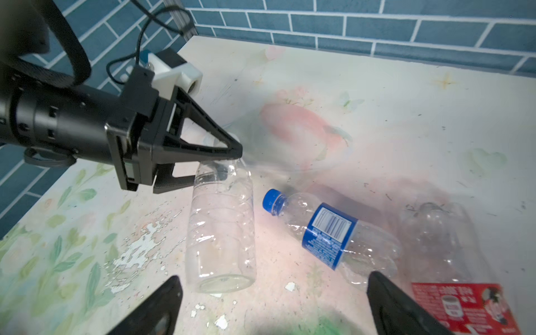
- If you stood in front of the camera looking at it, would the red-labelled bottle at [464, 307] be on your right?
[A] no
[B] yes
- A
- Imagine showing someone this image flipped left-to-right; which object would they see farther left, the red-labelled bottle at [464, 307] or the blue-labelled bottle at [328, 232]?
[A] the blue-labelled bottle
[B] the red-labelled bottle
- B
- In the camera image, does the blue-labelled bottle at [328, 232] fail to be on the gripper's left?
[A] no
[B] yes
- B
